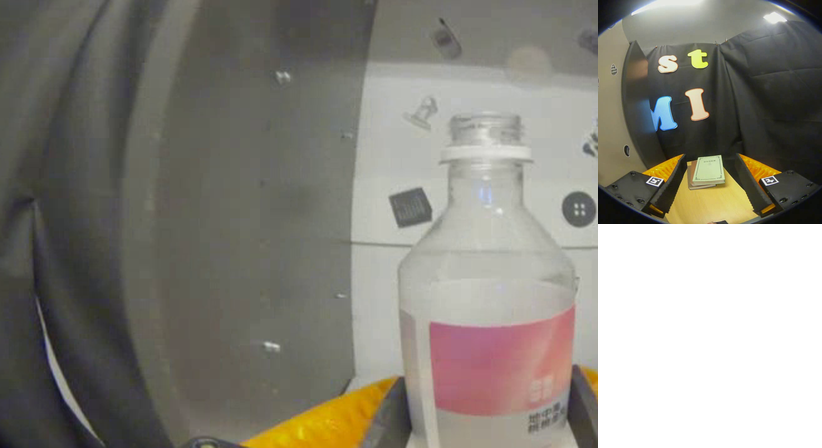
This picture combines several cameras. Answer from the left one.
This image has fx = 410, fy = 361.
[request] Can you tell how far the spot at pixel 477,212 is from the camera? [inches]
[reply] 4.2 inches
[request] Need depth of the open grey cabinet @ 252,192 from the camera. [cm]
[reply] 22.4 centimeters
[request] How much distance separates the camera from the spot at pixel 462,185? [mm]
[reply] 113 millimeters
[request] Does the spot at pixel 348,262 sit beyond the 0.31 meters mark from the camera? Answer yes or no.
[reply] Yes
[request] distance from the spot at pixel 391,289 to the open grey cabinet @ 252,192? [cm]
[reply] 24.8 centimeters
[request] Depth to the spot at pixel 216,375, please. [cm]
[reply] 18.6 centimeters
